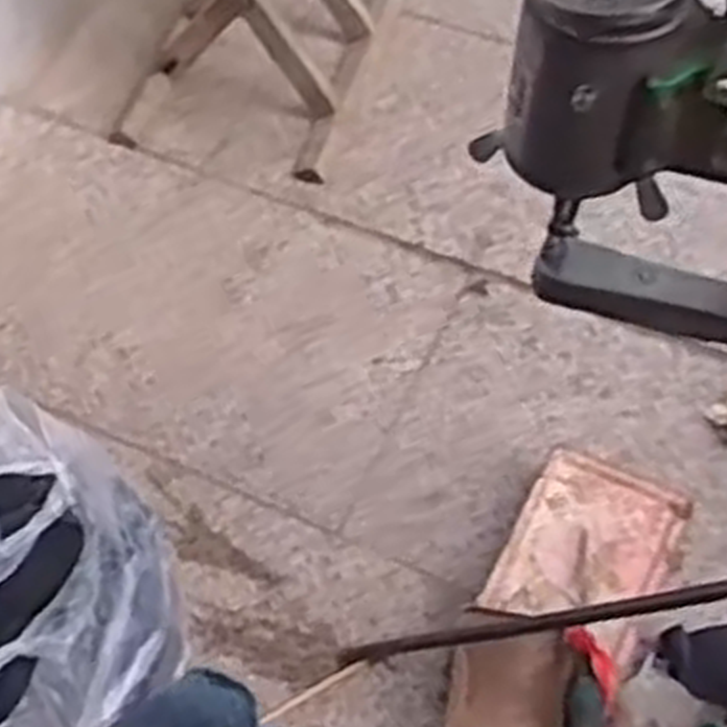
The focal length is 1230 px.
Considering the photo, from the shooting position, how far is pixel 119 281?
1164 mm

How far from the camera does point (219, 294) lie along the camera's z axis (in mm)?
1153

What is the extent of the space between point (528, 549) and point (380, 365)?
23.9cm

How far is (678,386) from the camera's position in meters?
1.084

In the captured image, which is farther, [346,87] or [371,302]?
[346,87]

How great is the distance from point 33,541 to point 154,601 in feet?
0.342

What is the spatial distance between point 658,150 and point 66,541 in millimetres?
556

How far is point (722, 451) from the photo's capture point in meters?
1.053

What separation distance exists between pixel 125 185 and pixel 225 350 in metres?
0.217

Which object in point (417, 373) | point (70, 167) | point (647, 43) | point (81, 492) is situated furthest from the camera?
point (70, 167)

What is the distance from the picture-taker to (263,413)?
3.587 ft

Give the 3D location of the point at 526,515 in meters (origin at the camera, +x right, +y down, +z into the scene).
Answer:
(0.129, 0.123, 0.990)

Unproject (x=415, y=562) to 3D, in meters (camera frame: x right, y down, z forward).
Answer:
(0.042, 0.166, 1.016)

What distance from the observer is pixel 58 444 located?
85.5cm

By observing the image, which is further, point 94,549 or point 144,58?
point 144,58

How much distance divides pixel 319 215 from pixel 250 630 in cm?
42.1

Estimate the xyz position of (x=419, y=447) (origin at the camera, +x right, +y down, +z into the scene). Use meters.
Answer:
(0.047, 0.075, 1.076)

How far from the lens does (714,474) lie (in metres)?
1.045

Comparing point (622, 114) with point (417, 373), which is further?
point (417, 373)

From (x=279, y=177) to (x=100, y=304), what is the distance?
0.219 m

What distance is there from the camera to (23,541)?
87.8 centimetres

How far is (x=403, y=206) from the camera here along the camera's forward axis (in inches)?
47.09

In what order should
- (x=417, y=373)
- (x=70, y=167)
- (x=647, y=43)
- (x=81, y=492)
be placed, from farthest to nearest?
(x=70, y=167) > (x=417, y=373) > (x=81, y=492) > (x=647, y=43)
